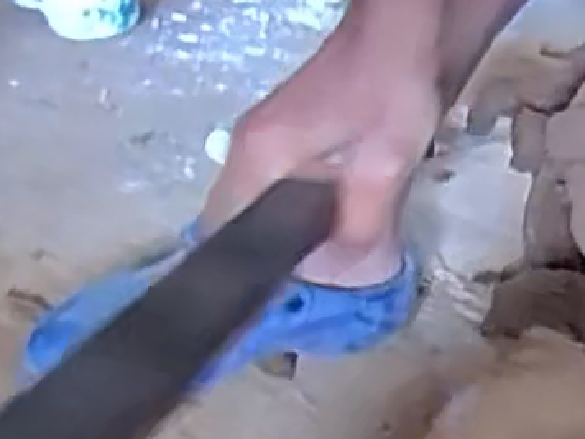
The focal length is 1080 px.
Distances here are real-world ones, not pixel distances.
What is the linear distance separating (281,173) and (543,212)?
305 mm

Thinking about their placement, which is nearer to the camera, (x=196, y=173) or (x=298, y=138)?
(x=298, y=138)

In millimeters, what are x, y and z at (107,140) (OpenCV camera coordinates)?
(-162, -70, 972)

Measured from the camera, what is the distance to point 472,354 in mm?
708

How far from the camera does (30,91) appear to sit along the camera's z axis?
3.447ft

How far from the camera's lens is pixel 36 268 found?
830 millimetres

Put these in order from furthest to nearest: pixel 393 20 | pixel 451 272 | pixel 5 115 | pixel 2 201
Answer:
pixel 5 115, pixel 2 201, pixel 451 272, pixel 393 20

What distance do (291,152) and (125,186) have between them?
1.524 ft

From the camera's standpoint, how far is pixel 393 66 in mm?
481

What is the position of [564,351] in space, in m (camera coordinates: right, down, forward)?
(0.136, 0.066, 0.531)

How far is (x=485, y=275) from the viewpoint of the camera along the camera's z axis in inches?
31.20

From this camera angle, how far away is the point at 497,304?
2.415 ft

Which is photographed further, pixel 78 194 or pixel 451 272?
pixel 78 194

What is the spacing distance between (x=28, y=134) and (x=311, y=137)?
564mm

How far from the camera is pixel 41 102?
3.386 ft

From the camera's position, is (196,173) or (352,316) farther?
(196,173)

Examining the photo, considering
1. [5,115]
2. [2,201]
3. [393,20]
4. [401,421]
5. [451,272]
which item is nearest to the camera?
[393,20]

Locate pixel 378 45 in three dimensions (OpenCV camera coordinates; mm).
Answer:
(39, -78, 481)

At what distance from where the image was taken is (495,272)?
79.4cm

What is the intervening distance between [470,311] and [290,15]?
1.791 ft

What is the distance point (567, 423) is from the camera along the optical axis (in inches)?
19.57

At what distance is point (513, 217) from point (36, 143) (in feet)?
1.406

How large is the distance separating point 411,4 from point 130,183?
1.627 feet
